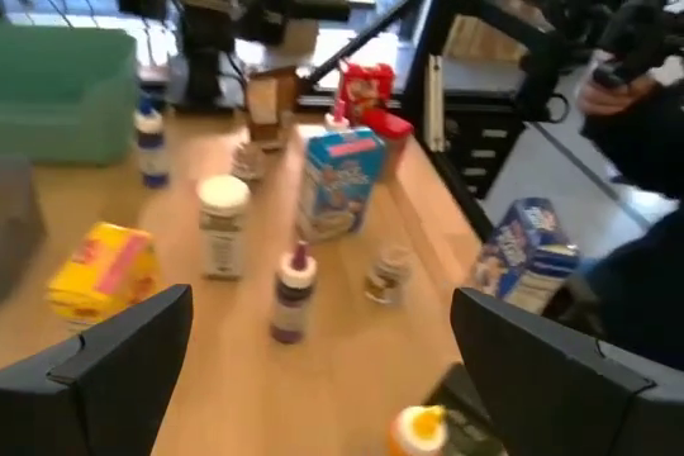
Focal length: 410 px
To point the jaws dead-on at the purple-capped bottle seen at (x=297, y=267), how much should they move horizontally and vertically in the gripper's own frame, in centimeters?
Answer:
0.1 to the right, 8.5 down
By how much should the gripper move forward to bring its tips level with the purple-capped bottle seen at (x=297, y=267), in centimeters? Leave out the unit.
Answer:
20.6
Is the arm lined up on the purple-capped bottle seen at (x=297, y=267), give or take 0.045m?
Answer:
no
